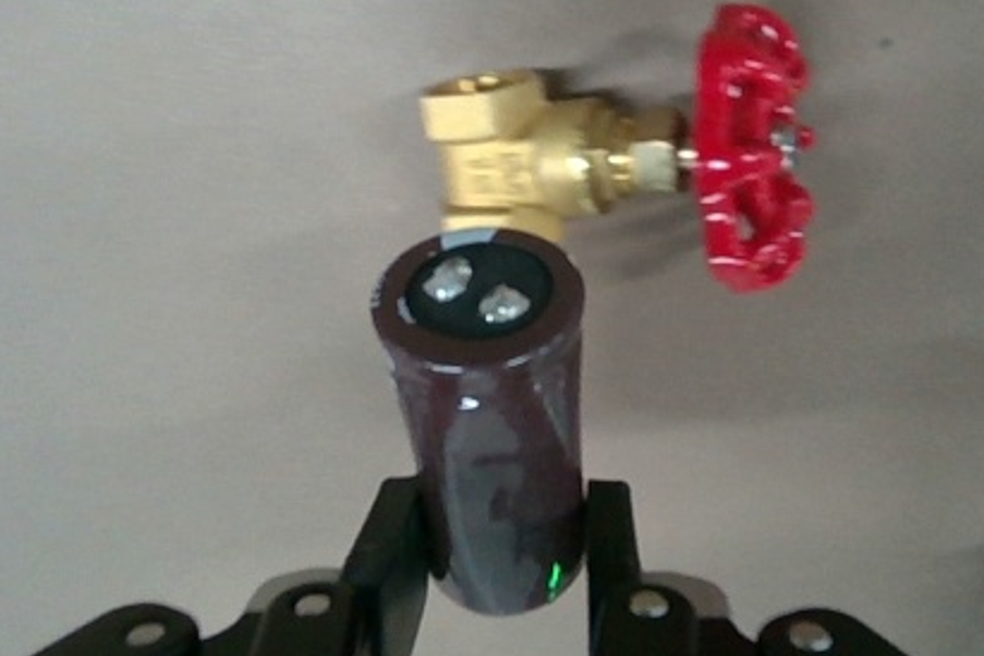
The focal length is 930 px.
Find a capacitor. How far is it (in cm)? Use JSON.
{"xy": [475, 310], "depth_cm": 13.0}
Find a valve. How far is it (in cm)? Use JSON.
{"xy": [535, 161], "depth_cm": 17.6}
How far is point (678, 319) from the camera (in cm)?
20.9
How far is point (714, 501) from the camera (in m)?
0.223
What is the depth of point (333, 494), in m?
0.233
